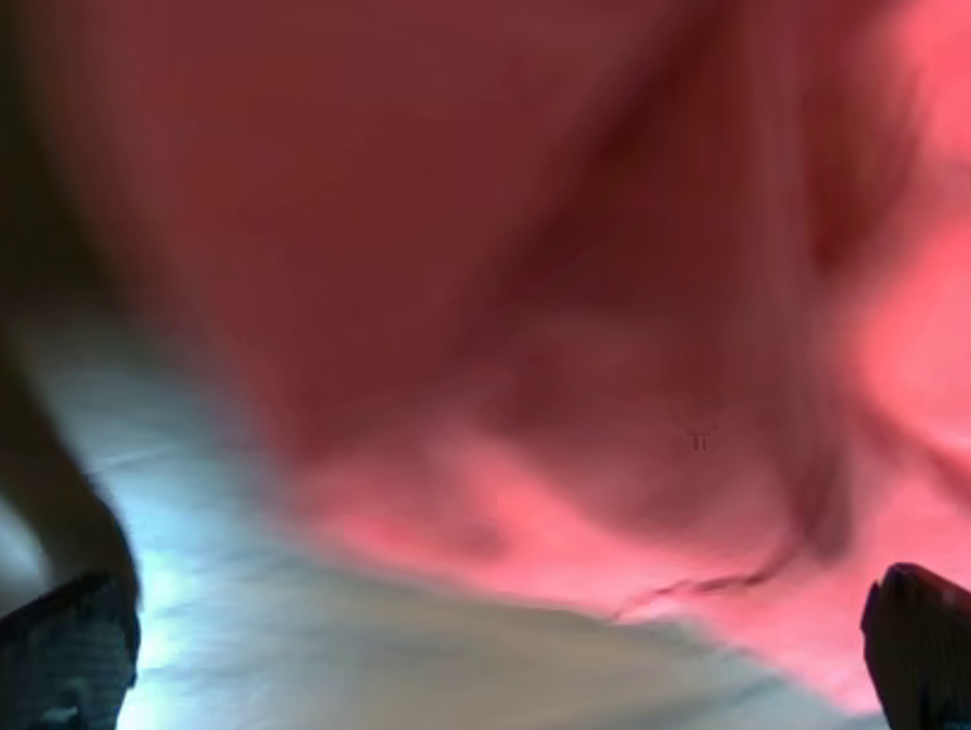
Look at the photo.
From what the wrist cam shows, up or down to be dead-on the red cloth at pixel x=568, y=262?
up
What is the remaining forward travel for the fingers to reach the red cloth at pixel x=568, y=262?
about 3.2 cm
Find the left/right offset of the red cloth at pixel x=568, y=262 relative to the tips of the gripper.
1.0 cm to the right
